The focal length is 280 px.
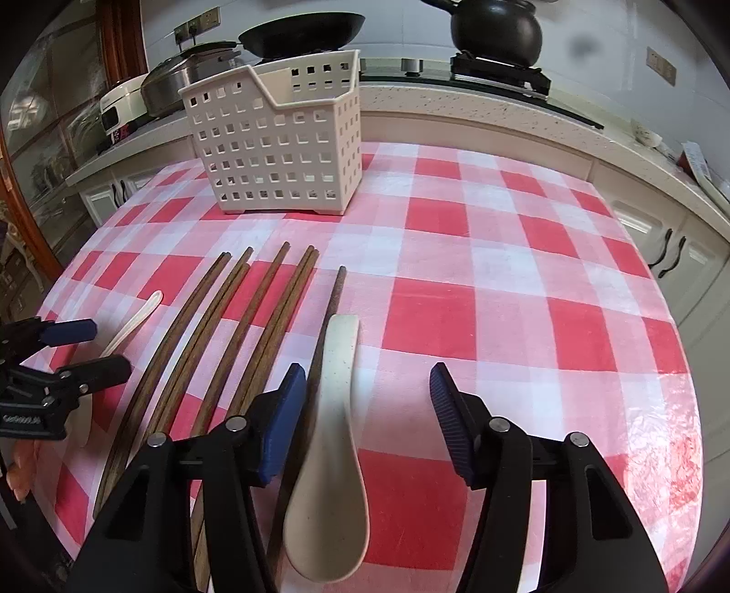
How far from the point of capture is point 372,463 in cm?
11.8

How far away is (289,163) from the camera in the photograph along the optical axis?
0.210 m

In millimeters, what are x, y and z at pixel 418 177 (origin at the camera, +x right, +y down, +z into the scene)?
(59, -142, 296)

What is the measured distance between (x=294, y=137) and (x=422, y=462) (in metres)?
0.234

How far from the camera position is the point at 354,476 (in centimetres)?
10.4

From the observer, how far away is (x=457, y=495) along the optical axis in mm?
104

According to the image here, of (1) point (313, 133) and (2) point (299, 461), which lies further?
(1) point (313, 133)

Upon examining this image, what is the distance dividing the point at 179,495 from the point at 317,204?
0.774ft

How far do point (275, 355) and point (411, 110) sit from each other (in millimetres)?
351

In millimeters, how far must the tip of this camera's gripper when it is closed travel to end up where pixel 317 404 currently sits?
29

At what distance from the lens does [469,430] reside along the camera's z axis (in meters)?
0.076

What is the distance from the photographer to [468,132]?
33.0cm

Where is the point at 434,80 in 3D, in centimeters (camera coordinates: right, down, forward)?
(10.9, -36.0, 34.3)

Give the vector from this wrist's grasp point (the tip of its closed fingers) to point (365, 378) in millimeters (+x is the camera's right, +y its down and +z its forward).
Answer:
(-2, 5, 18)

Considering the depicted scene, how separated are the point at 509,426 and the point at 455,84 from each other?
46.9 cm

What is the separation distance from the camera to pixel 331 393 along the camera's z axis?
130 millimetres

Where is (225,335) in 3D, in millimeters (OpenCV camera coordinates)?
(-92, 22, 167)

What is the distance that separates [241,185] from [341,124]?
0.114 metres

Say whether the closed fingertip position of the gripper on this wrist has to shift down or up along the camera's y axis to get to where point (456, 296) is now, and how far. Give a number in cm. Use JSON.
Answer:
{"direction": "up", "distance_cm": 4.0}

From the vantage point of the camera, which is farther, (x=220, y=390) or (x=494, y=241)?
(x=494, y=241)

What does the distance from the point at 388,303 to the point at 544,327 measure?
107mm

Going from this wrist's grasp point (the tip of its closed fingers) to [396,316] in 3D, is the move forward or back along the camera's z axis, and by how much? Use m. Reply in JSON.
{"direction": "forward", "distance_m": 0.044}

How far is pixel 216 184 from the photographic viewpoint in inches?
9.34

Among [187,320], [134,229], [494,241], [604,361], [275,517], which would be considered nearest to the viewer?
[275,517]

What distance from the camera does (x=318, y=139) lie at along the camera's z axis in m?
0.189

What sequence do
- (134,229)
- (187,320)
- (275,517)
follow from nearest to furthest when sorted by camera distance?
(275,517)
(187,320)
(134,229)

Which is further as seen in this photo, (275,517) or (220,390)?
(220,390)
